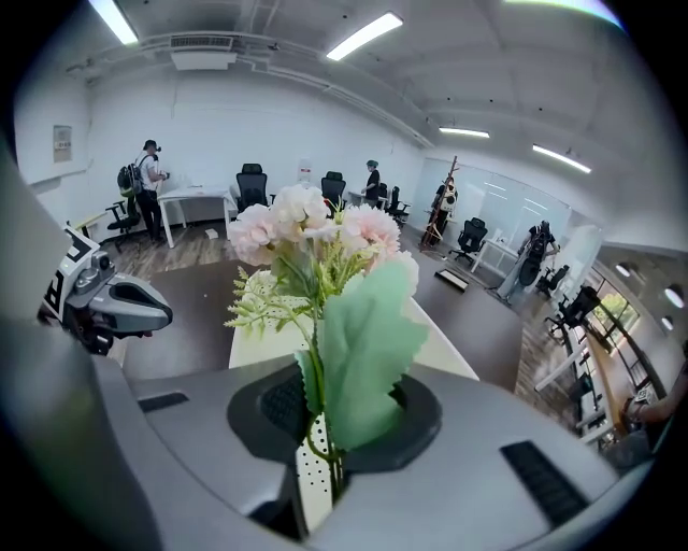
In camera coordinates, the blooms at (313, 223) have a depth of 0.1 m.
The depth offset of the spot at (444, 339) relative to the big green leaf at (361, 354) is 0.1 m.
From the viewpoint of this photo, the spot at (268, 165) is 2.7 m away.
The extra depth of the spot at (475, 236) over the spot at (252, 164) is 0.6 m.
The distance between the lens and the spot at (372, 157) is 3.6 m.
The direct distance between the spot at (444, 339) and the blooms at (313, 223) works out to 0.2 m.
